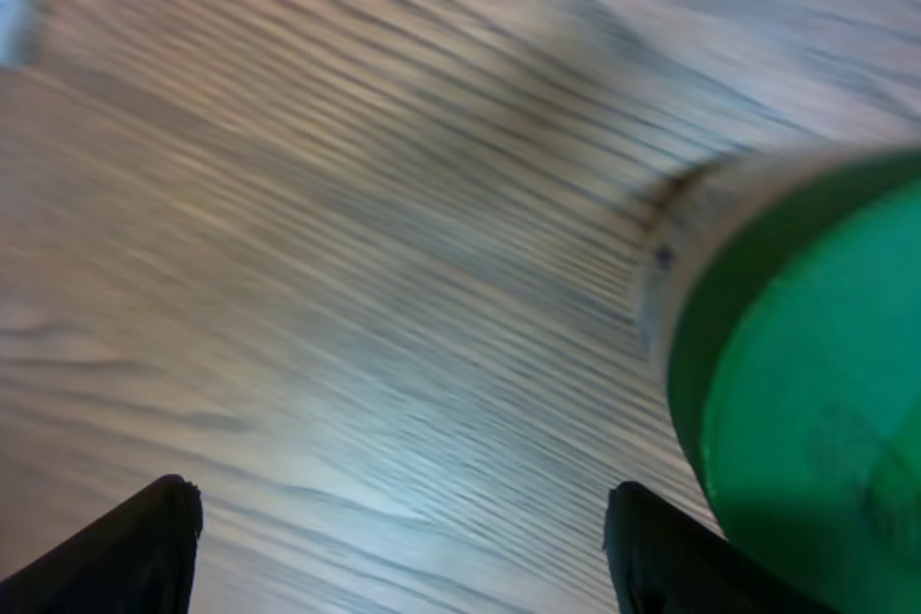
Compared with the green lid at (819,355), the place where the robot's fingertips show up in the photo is lower.
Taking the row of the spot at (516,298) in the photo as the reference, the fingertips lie below it.
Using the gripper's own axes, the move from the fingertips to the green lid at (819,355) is 0.05 meters to the right, 0.04 meters up and 0.02 meters back.
